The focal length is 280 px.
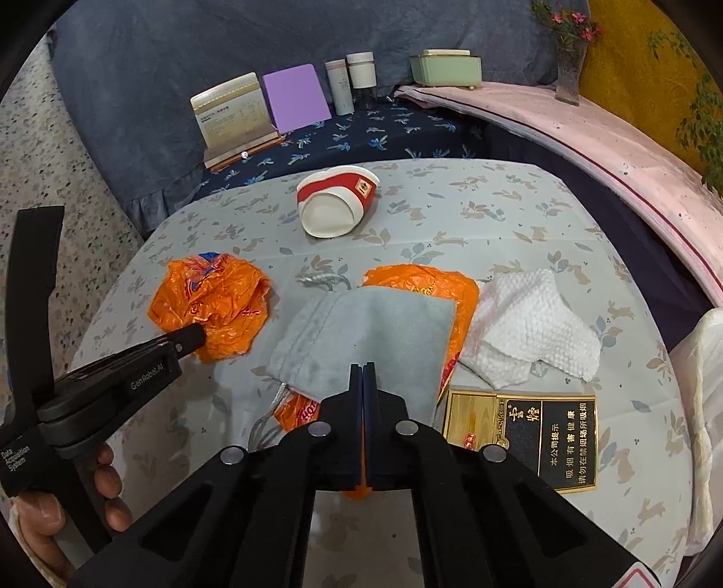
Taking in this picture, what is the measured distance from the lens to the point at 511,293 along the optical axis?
15.0 centimetres

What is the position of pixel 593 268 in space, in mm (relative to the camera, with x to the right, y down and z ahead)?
(200, -31, 182)

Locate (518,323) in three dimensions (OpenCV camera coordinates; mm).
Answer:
(84, 11, 135)

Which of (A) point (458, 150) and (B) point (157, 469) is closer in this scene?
(B) point (157, 469)

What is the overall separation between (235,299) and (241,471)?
0.157m

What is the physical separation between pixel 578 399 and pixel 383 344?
4.58 inches

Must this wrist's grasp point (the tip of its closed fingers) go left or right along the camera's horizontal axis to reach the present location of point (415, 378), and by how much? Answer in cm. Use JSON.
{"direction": "right", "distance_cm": 2.3}

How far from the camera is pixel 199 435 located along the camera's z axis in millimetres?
152

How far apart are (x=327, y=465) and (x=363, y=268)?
0.171 m

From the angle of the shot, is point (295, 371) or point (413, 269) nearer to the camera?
point (295, 371)

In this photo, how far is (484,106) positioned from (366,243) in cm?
47.4

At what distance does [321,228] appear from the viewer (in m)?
0.244

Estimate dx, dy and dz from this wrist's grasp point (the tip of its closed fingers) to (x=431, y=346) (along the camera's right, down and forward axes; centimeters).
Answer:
(3.2, -1.6, 0.4)

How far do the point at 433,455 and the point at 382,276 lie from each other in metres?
0.126

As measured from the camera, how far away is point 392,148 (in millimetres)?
532

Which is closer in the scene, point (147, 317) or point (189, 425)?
point (189, 425)

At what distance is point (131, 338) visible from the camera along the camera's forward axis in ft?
0.731

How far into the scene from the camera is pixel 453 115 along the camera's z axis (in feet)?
1.885

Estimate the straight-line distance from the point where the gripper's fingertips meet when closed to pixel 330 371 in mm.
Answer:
18

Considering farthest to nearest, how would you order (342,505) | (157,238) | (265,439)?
(157,238) > (265,439) > (342,505)

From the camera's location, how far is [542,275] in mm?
144

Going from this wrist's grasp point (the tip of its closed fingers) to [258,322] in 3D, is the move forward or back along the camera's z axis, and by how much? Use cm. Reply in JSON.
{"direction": "forward", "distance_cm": 7.1}

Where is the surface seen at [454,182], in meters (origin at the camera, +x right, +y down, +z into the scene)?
(0.105, -0.141, 0.290)

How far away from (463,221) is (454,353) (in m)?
0.152

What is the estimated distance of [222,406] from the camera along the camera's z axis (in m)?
0.164

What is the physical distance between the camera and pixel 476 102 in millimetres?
450

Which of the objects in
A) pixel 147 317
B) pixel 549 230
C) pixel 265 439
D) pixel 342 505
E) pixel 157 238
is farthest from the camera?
pixel 157 238
